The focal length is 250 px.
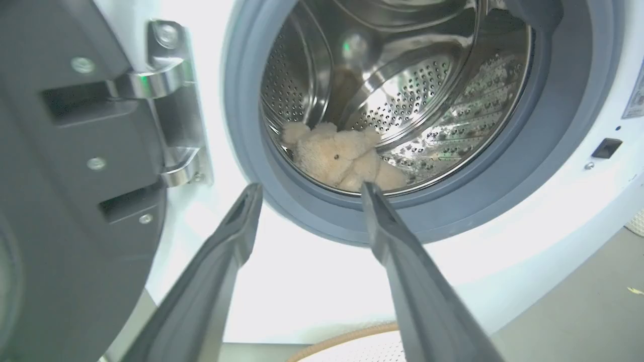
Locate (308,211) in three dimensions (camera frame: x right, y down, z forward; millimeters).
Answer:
(-11, 42, 282)

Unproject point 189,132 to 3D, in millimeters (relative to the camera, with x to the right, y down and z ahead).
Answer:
(-113, -38, 214)

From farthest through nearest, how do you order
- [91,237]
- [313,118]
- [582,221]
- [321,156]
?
[313,118], [321,156], [582,221], [91,237]

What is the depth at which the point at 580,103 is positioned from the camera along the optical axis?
0.204 metres

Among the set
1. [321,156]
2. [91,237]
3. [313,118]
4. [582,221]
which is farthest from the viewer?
[313,118]

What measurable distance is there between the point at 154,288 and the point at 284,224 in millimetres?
215

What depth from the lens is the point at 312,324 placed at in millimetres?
410

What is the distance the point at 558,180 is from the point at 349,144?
0.945 ft

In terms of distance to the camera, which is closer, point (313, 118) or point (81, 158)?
point (81, 158)

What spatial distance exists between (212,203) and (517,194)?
1.116 ft

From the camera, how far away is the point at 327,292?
1.152 ft

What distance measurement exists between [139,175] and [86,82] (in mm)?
66

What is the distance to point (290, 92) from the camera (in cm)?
55.7

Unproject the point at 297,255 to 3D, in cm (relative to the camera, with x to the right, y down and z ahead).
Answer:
(-2.7, 10.6, 32.3)

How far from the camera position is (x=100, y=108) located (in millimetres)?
143

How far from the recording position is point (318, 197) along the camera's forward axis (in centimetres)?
35.4

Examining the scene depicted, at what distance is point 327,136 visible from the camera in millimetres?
447

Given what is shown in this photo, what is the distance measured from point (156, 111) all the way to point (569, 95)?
0.363 meters

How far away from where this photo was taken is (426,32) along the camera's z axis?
20.19 inches

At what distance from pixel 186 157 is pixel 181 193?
5.5 cm

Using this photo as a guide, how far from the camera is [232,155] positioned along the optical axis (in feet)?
0.776

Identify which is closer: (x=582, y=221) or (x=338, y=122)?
(x=582, y=221)

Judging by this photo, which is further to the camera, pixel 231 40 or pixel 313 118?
pixel 313 118
